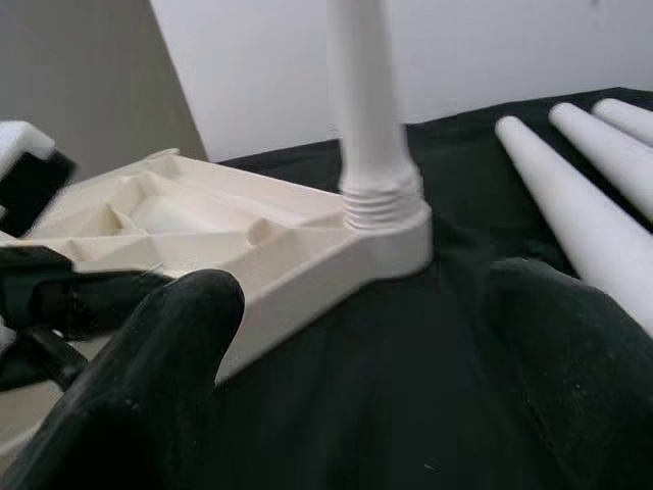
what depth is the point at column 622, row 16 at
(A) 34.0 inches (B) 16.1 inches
(B) 16.1 inches
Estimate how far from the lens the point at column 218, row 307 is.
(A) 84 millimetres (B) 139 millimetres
(A) 84 millimetres
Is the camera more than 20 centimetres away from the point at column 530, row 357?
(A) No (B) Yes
(A) No
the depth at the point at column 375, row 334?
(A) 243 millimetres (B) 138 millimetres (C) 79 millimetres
(A) 243 millimetres
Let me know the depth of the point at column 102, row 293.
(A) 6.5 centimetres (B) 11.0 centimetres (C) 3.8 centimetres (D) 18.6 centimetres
(D) 18.6 centimetres
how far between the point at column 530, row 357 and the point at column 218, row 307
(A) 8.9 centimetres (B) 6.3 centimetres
(B) 6.3 centimetres
